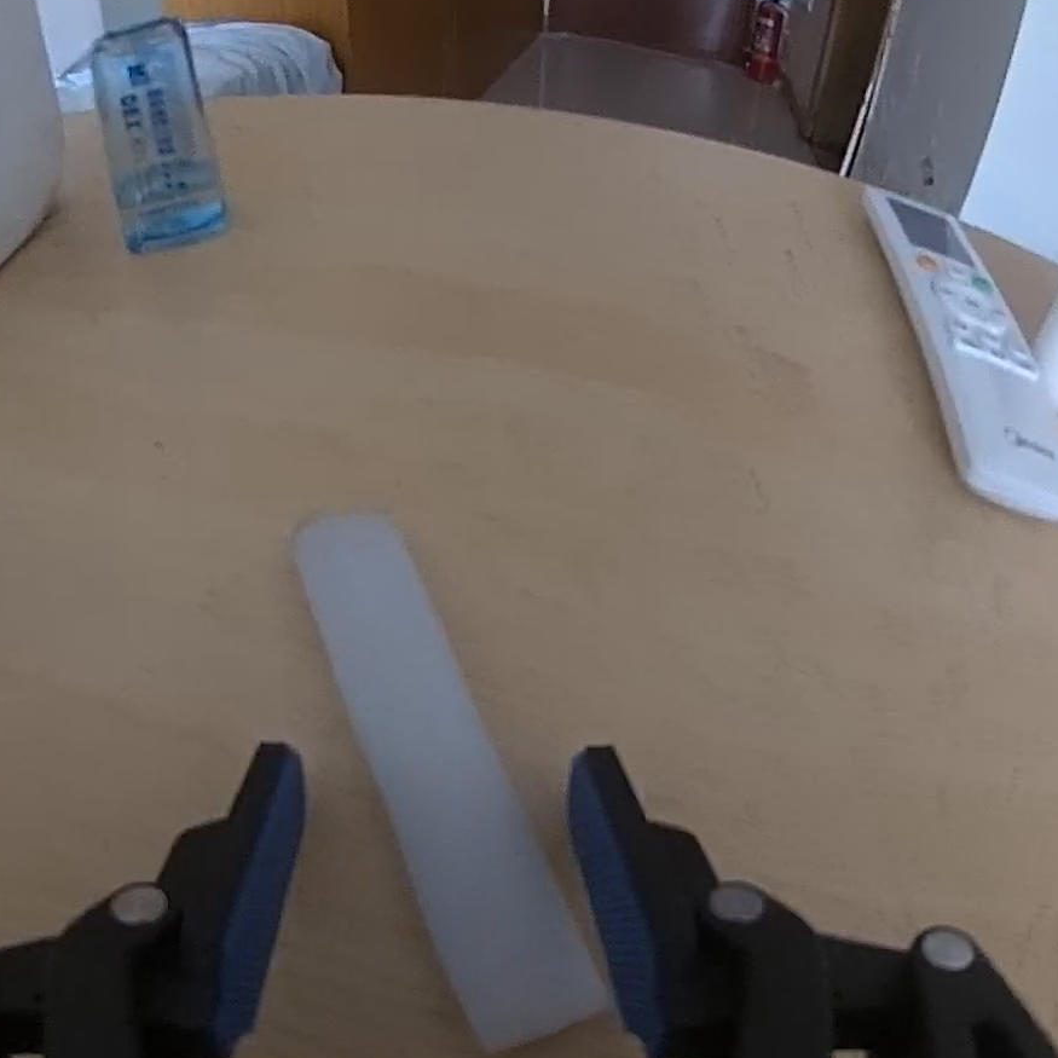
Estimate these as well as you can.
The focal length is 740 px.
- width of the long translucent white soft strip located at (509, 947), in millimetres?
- 21 mm
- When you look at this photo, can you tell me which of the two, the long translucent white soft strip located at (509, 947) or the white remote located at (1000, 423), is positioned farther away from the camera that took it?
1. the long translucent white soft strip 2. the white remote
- 2
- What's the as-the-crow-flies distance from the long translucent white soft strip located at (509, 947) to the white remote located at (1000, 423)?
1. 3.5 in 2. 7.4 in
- 2
